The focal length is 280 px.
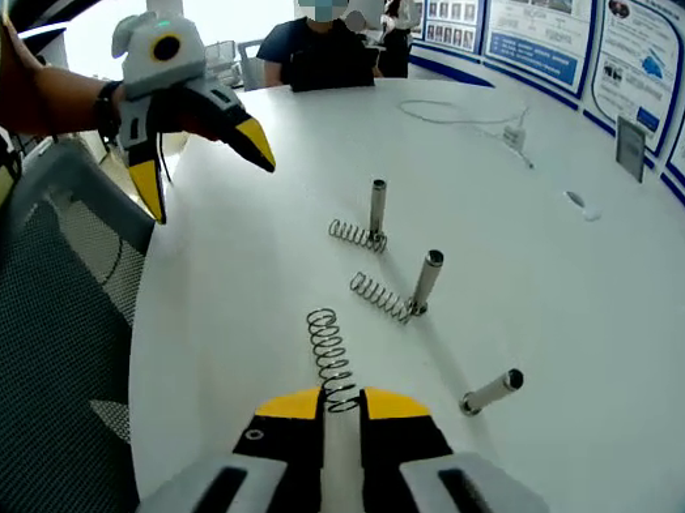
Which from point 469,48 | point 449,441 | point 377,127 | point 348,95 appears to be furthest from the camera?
point 469,48

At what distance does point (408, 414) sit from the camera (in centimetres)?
8.1

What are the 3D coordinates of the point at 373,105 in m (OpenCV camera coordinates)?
(0.066, -0.329, 0.530)

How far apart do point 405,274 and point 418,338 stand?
58mm

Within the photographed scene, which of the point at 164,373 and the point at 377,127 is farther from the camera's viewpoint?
the point at 377,127

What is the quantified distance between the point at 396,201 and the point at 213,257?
7.70 inches

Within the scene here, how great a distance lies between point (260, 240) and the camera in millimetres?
250

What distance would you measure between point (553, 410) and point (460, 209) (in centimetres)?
22.5

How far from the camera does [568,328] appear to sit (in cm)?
18.0

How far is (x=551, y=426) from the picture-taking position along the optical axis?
0.128 meters

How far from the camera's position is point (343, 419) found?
0.487ft

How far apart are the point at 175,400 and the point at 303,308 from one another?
0.121m

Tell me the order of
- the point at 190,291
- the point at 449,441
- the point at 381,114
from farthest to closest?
the point at 381,114 > the point at 190,291 > the point at 449,441

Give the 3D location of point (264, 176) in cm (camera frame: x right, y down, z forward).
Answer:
(-9.8, -10.1, 32.8)

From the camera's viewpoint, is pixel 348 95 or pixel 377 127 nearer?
pixel 377 127

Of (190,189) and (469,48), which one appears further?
(469,48)

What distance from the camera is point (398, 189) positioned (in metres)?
0.305

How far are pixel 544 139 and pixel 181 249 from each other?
29.49 inches

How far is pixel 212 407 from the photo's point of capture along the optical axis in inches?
5.84

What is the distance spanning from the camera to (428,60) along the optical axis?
287.5 cm

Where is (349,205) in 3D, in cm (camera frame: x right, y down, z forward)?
(0.7, -5.3, 28.4)

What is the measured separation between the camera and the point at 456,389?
0.158m

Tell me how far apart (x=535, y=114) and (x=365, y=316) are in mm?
922
